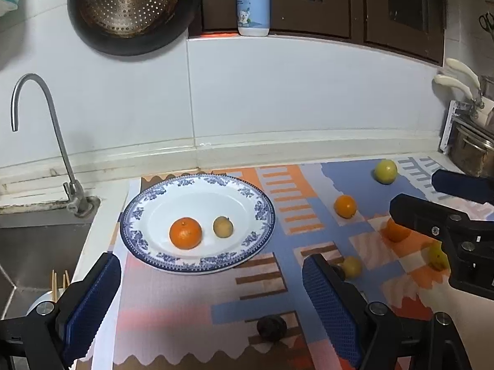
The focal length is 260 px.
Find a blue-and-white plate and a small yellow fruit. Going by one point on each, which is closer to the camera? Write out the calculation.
Blue-and-white plate: at (258, 233), depth ≈ 32.2 cm
Small yellow fruit: at (351, 266), depth ≈ 24.5 cm
Depths: 24.5 < 32.2
Closer to the camera: small yellow fruit
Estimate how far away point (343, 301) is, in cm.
7.3
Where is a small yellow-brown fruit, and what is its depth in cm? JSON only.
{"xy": [223, 226], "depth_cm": 32.2}
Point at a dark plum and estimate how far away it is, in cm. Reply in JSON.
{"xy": [271, 327], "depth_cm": 20.0}
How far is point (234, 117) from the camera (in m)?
0.467
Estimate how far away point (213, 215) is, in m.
0.372
